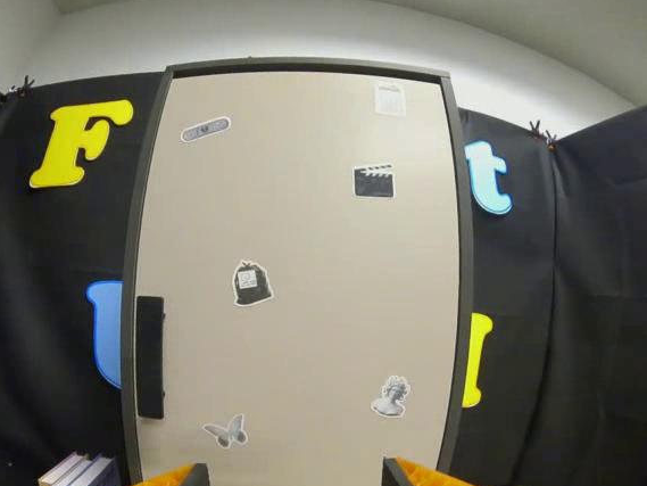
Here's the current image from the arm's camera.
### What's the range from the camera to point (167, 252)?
383mm

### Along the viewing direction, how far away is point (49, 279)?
761mm

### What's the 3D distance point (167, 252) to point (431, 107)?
371mm

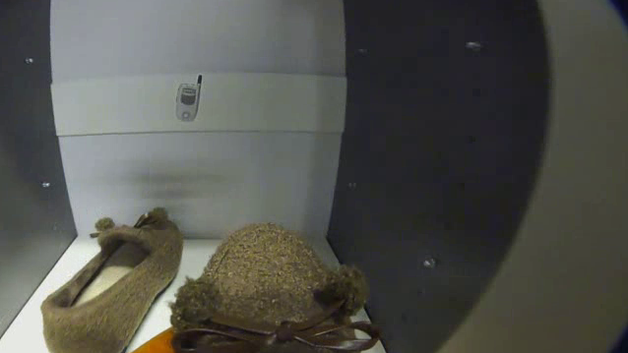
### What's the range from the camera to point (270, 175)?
382mm

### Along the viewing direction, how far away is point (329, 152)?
389mm

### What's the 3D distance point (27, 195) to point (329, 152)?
344mm

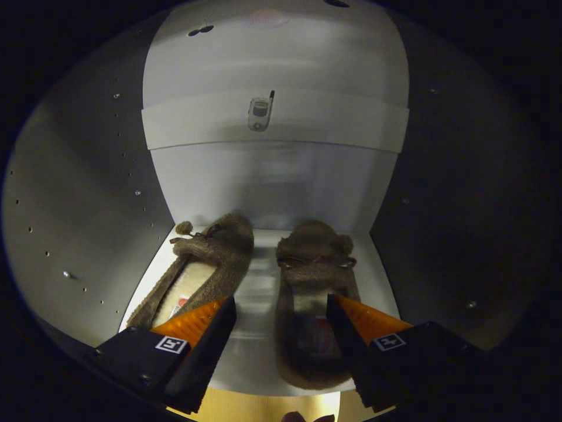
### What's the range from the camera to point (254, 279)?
224mm

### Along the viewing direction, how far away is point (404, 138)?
189mm

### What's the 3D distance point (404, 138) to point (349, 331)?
242mm

